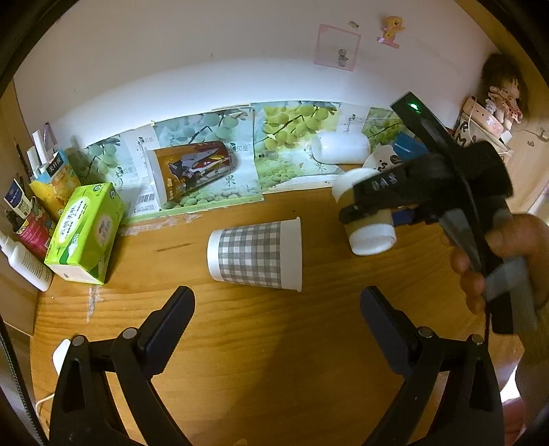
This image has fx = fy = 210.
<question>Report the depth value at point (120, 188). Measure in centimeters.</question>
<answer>30.1 cm</answer>
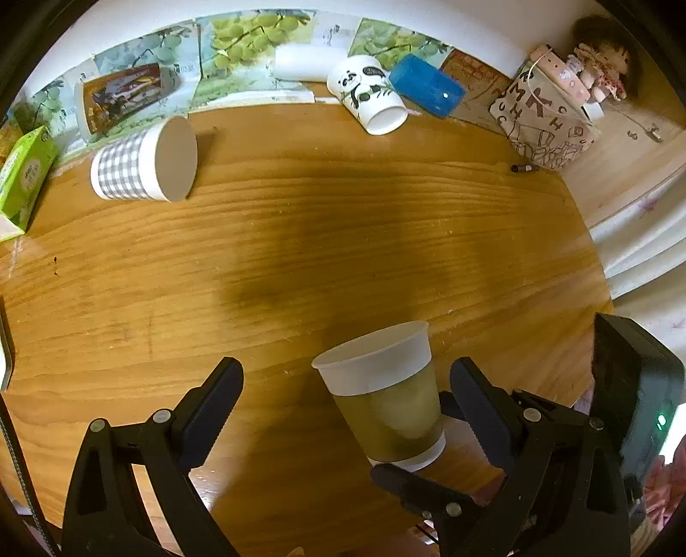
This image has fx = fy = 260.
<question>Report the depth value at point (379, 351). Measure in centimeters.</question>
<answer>11.8 cm</answer>
